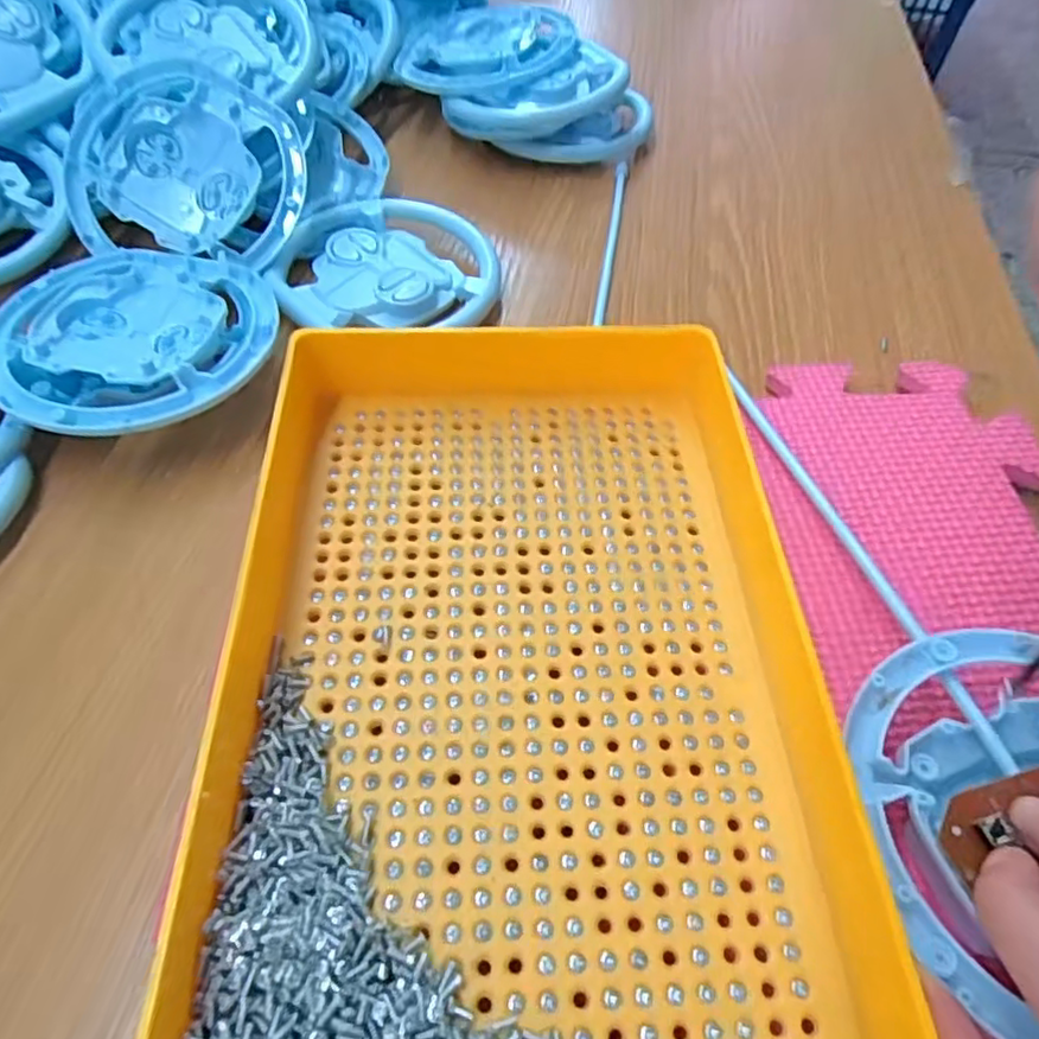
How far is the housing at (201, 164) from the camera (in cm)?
33.2
